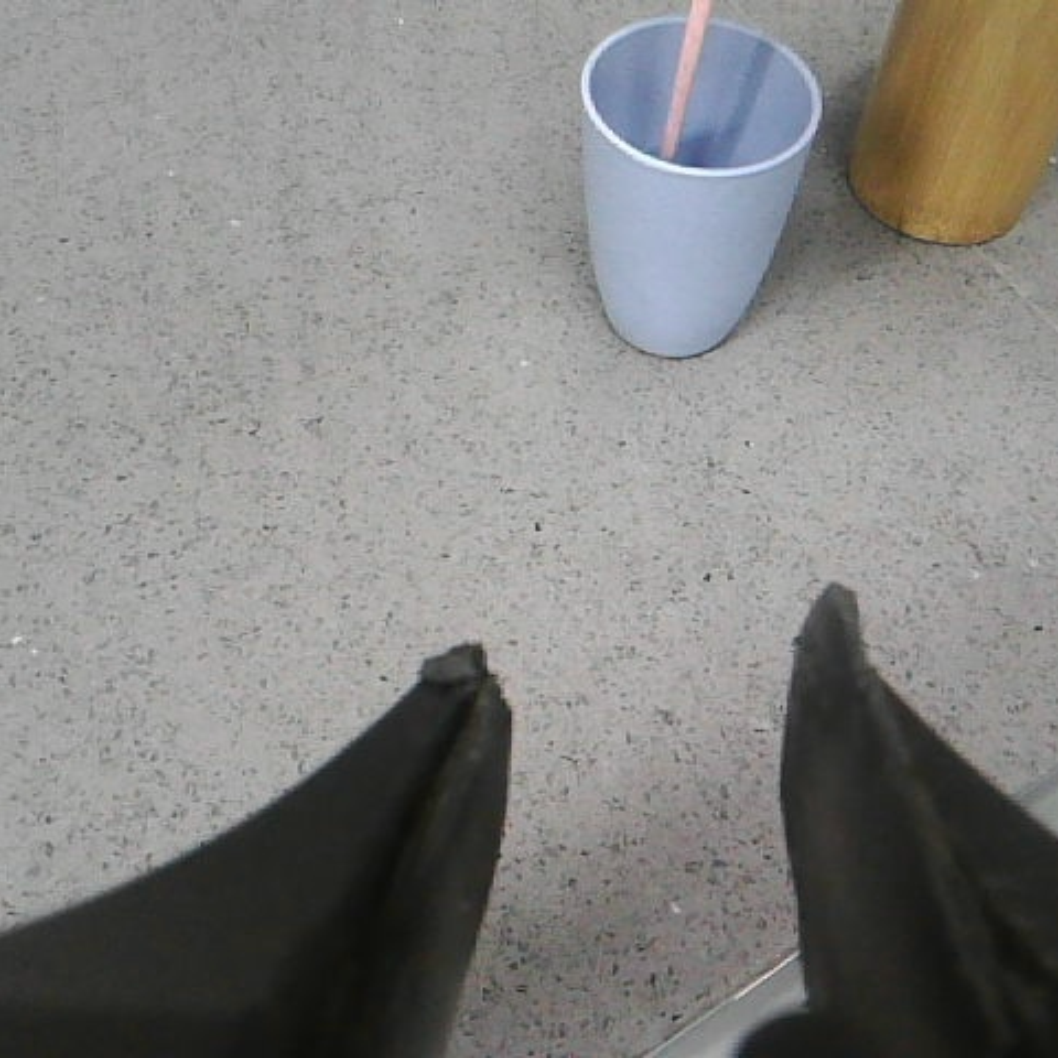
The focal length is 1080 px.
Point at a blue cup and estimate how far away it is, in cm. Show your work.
Pixel: (684, 230)
Opposite edges: (702, 54), (702, 351)
Apparent size = 351 - 54 = 297 px
True size ≈ 10.6 cm
Distance from the camera = focal length × true size / apparent size = 1080 × 10.6 / 297 = 38.5 cm
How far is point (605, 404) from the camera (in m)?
0.411
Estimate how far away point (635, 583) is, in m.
0.370
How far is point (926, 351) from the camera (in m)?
0.440
